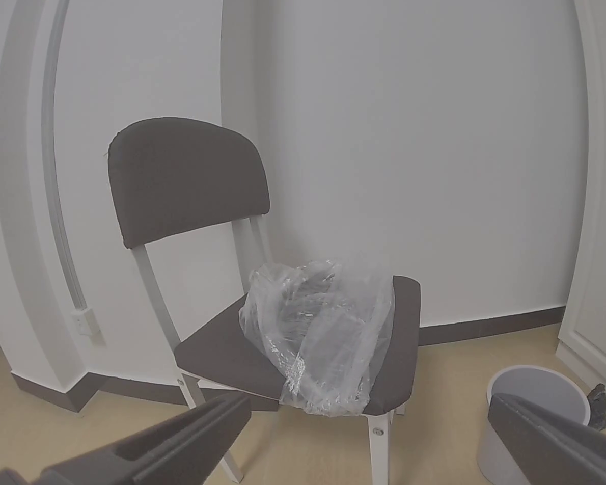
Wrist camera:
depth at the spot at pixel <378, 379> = 0.282 meters
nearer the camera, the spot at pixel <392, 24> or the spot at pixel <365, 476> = The spot at pixel <365, 476>
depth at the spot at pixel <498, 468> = 0.339 meters
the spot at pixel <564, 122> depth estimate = 0.650 meters
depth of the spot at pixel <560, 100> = 0.631 meters
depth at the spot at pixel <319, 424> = 0.684 meters
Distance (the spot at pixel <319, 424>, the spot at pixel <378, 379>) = 0.552 meters
